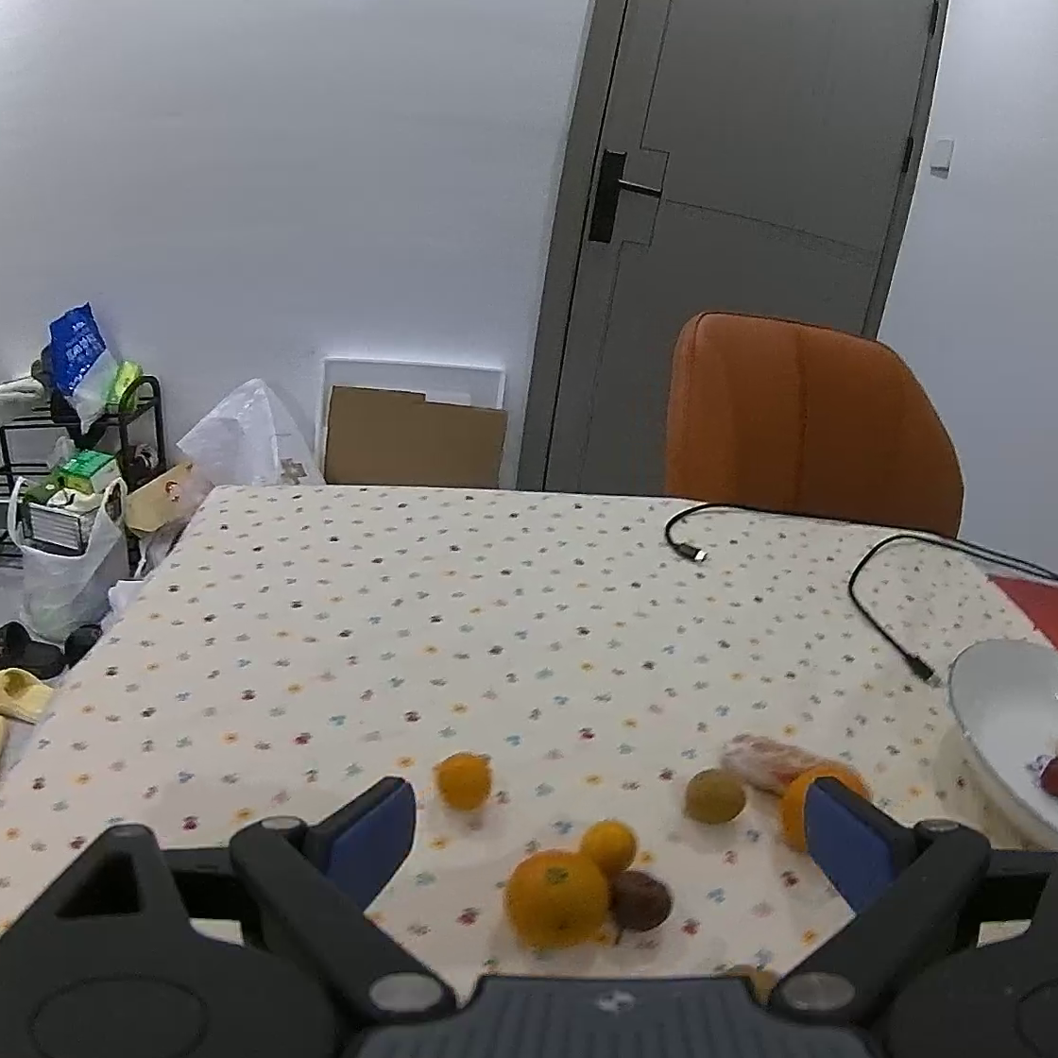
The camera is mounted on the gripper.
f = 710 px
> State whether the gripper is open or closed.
It is open.
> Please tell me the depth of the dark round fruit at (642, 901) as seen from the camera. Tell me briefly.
Around 0.254 meters.
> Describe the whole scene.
A black gripper with blue pads reaches over a table covered in a pale cloth with small multicoloured marks, where several round fruits, black cables and a white bowl sit. Behind the table are an orange-brown chair, a grey door and a white wall. On the left, bags and other items crowd a black rack and the floor.
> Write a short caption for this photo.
A gripper hovers over assorted fruit on a table with a patterned cloth.
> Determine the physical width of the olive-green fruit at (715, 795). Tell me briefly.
Around 0.029 meters, I'd say.
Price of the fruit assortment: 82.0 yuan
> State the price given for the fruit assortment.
The fruit assortment is priced at 82.0 yuan.
